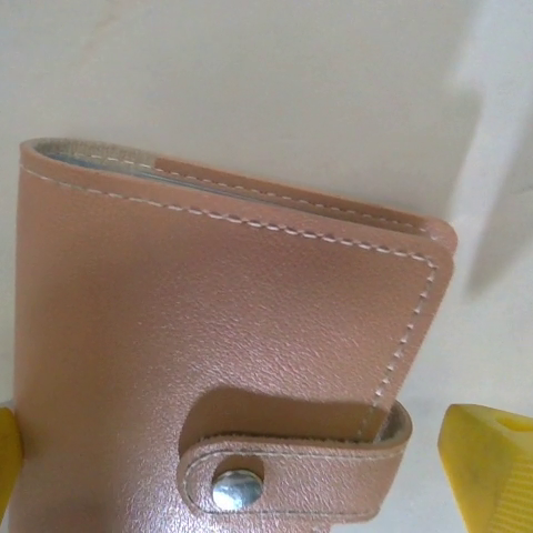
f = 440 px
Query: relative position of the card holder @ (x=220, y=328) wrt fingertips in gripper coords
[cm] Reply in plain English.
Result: Should be 0 centimeters to the left, 3 centimeters up and 1 centimeter back.
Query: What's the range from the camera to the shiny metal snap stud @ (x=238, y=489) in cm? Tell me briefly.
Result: Maybe 7 centimeters.
